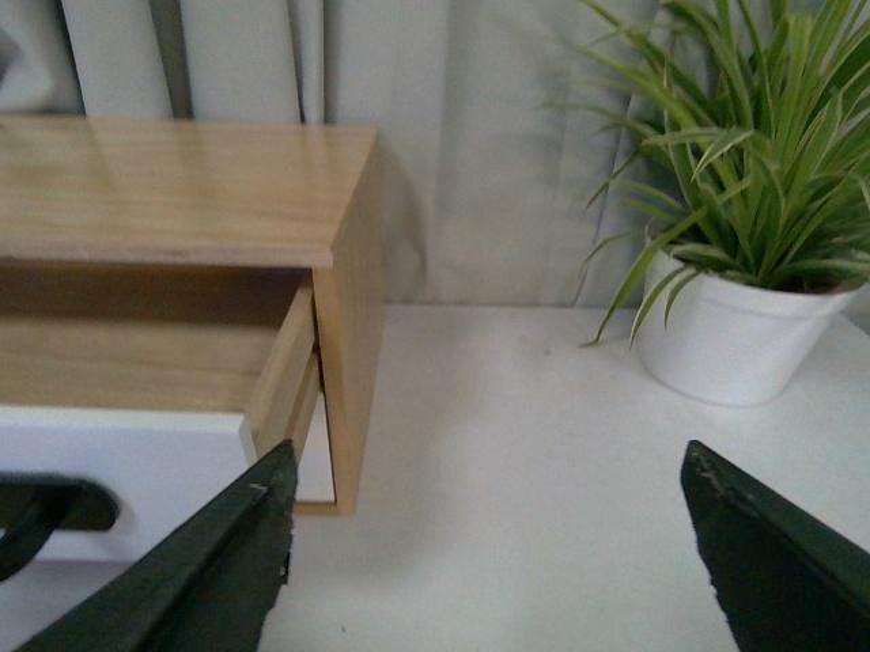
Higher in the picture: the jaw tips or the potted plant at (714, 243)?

In the picture, the potted plant at (714, 243) appears higher than the jaw tips.

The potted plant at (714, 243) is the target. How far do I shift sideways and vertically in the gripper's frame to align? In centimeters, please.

Shift 22.4 cm to the right and 9.1 cm down.

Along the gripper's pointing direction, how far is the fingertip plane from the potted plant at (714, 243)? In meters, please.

About 0.352 m along the axis.

